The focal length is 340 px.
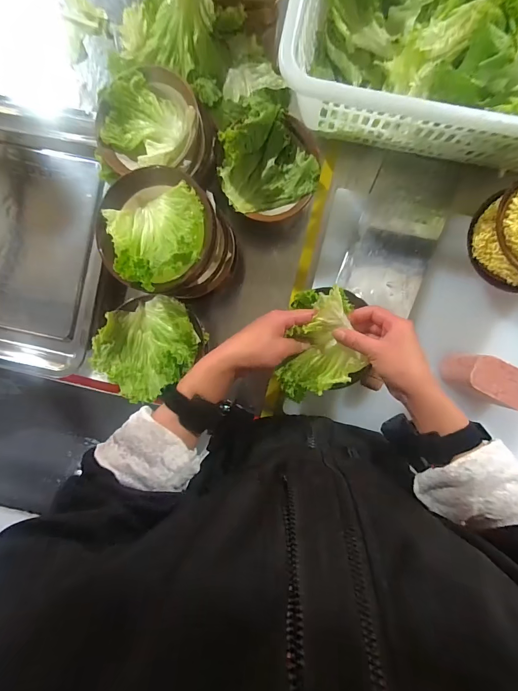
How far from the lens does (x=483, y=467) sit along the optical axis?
33.1 centimetres

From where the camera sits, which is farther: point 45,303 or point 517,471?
point 45,303

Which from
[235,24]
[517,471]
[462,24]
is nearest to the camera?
[517,471]

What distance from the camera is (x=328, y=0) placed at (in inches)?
18.00

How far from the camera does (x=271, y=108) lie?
1.396 feet

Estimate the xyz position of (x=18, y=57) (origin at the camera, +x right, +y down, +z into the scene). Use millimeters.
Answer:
(-444, -531, 637)

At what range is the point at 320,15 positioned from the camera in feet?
1.53

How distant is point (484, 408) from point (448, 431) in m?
0.22

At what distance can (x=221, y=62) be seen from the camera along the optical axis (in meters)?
0.52

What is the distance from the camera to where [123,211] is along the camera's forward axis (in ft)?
1.36

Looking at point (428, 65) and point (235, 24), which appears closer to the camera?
point (428, 65)

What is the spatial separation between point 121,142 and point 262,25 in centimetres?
29.5

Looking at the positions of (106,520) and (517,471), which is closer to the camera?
(106,520)

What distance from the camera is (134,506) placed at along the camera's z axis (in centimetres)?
32.7

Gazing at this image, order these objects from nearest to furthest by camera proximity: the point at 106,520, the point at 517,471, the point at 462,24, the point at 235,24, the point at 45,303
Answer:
the point at 106,520 < the point at 517,471 < the point at 462,24 < the point at 235,24 < the point at 45,303

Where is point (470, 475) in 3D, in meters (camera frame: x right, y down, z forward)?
(0.206, 0.127, 0.332)

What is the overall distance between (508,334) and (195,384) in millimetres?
474

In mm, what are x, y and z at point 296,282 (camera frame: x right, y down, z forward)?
(59, -99, 541)

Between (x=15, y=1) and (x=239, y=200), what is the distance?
632mm

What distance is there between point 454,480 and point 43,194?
0.74m

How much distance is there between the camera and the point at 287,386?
1.425 feet

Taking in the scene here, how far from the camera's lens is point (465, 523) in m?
0.34

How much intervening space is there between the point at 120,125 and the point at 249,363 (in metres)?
0.35
